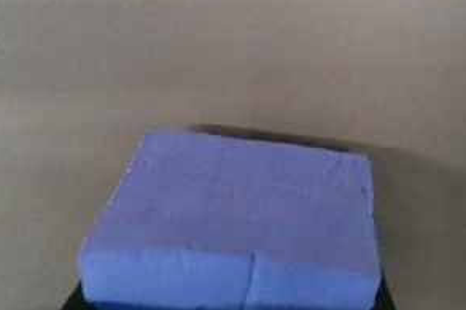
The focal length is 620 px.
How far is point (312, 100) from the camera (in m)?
0.182
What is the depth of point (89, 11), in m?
0.180
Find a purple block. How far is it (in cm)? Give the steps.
Location: (231, 272)
Endpoints: (83, 285), (377, 285)
Size in the image = 377 - 83 = 294 px
Real size ≈ 5.9 cm
Distance = focal length * real size / size in the image = 620 * 5.9 / 294 = 12.4 cm
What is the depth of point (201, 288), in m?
0.124
